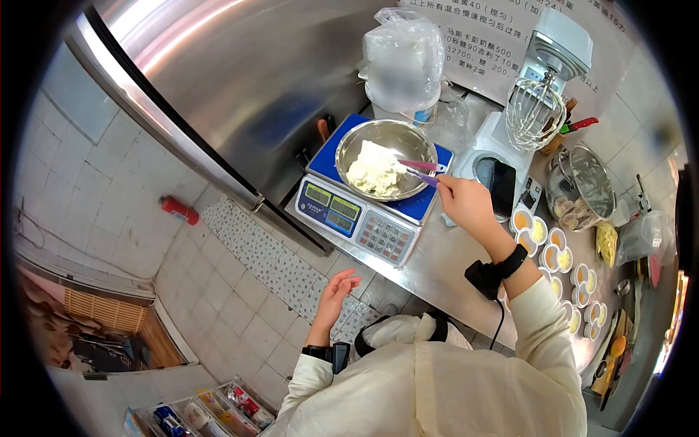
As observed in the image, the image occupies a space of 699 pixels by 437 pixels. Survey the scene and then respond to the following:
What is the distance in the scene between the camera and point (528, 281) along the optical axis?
0.810ft

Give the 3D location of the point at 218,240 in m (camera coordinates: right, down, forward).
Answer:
(-1.045, 0.157, 1.496)

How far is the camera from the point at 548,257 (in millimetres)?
470

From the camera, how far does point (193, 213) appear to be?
155.1 cm

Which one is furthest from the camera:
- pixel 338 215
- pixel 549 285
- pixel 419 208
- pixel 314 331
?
pixel 338 215

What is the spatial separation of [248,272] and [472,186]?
1484mm

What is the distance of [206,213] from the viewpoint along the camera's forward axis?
1.574 m

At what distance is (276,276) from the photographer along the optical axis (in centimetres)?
137.7

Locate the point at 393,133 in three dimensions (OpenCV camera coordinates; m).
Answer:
(0.097, -0.209, 0.504)

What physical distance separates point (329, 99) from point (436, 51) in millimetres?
349

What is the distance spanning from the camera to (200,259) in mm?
1470

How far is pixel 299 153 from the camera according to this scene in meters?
0.582

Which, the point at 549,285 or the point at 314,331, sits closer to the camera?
the point at 549,285

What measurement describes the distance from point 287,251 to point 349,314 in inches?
22.21

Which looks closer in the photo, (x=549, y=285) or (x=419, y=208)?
(x=549, y=285)

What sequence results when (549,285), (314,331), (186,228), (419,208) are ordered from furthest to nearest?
(186,228), (419,208), (314,331), (549,285)

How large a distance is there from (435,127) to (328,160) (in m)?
0.381

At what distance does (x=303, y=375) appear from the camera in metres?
0.342

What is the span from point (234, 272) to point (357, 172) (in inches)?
53.23

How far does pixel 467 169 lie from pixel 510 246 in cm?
36.9

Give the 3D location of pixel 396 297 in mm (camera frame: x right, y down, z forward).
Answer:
(255, 452, 1252)

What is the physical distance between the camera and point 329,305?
1.381 ft

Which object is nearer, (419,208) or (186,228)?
(419,208)
